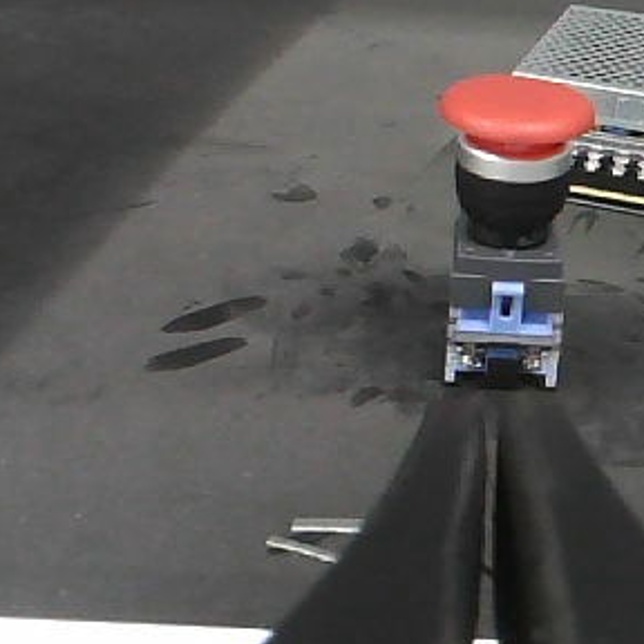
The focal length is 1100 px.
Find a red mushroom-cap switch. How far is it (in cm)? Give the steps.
Location: (508, 115)
Endpoints: (443, 116), (593, 116)
Span in the image = 593 − 443 = 150 px
Physical span ≈ 3.7 cm
Distance from the camera = focal length × physical span / span in the image = 1100 × 3.7 / 150 = 27.1 cm
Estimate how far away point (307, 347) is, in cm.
30.3
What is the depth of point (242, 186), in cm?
39.4
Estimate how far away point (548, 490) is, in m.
0.092
